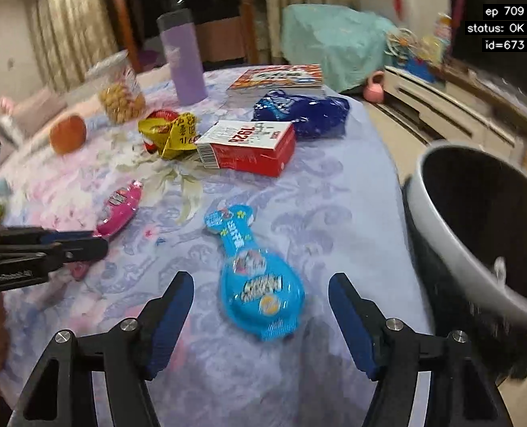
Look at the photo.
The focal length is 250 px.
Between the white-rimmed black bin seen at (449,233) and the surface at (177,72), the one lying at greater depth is the surface at (177,72).
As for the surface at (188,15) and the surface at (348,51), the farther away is the surface at (348,51).
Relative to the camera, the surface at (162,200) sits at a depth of 22 centimetres.
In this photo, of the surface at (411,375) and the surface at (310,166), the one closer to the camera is the surface at (411,375).
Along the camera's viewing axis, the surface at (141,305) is 14 centimetres out.
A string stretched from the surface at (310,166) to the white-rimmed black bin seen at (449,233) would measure 14 centimetres.
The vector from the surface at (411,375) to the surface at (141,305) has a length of 15 centimetres.
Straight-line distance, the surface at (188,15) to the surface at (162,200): 37 centimetres.
